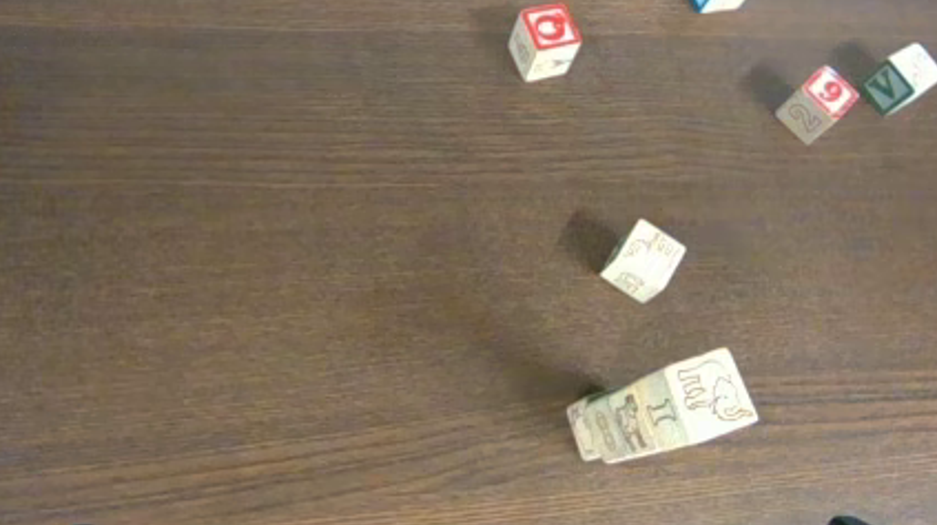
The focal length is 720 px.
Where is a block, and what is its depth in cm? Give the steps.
Pixel: (543, 43)
Endpoints: (509, 49), (579, 33)
Size in pixels = √((579 − 509)² + (49 − 33)²) = 72 px
Actual size ≈ 4.3 cm
Distance from the camera = focal length × actual size / size in pixels = 720 × 4.3 / 72 = 43.0 cm
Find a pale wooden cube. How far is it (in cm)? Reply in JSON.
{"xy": [809, 114], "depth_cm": 45.7}
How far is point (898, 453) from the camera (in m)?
0.42
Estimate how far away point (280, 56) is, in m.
0.42
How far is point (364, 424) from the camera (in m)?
0.37
